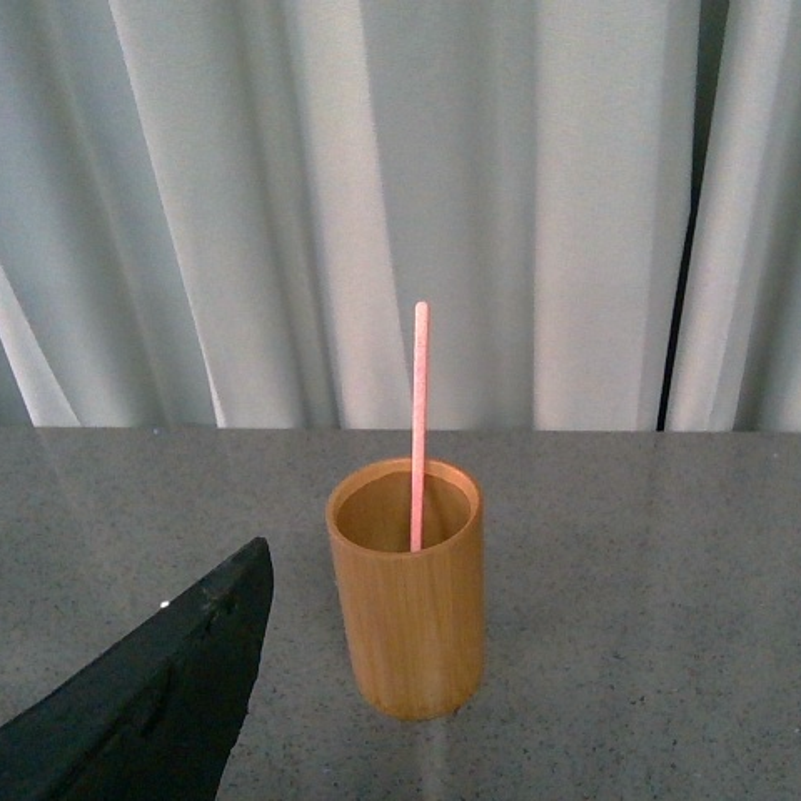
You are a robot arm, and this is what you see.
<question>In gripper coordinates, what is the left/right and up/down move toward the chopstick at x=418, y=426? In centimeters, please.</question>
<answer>left 4.2 cm, then down 12.4 cm</answer>
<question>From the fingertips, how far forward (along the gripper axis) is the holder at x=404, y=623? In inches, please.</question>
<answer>6.3 in</answer>
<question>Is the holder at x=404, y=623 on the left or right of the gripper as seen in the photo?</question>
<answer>left</answer>
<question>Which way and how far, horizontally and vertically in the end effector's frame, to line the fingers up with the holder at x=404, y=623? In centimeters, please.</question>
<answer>left 4.6 cm, then down 19.1 cm</answer>
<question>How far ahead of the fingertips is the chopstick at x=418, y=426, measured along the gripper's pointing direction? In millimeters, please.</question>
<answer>240 mm</answer>
